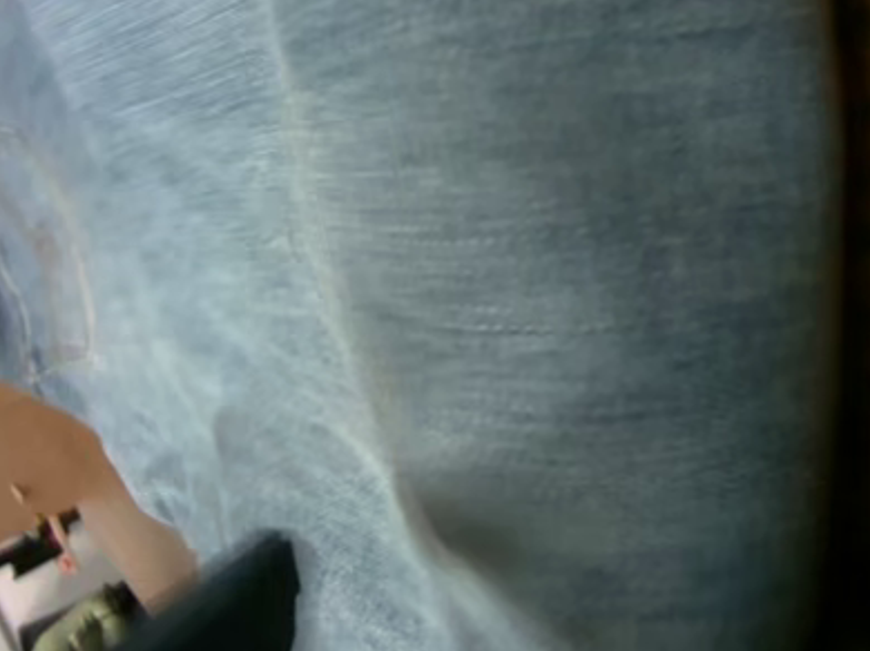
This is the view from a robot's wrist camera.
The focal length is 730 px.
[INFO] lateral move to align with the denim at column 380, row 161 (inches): left 0.7
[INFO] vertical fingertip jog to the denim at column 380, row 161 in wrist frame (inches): up 2.0
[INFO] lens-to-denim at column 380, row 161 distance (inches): 3.5
